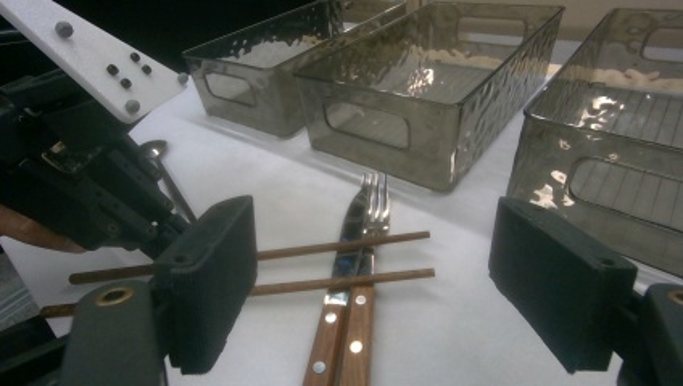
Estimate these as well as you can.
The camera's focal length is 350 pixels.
> how far past the wooden-handled knife at column 350, row 234 is the spot at column 194, row 209, depth-wise
No need to be exact.
6 centimetres.
> From the camera, how far is the spot at column 542, row 41? No need to be exact.
34 centimetres.
> Give me the depth of the spot at column 57, row 76. No need to be exact.
15 centimetres.
> Find the distance between the spot at column 287, row 23 and the fork at column 374, row 193. No need to be exact.
35 centimetres.
> Say the depth of the fork at column 374, row 193. No need to be exact.
29 centimetres.
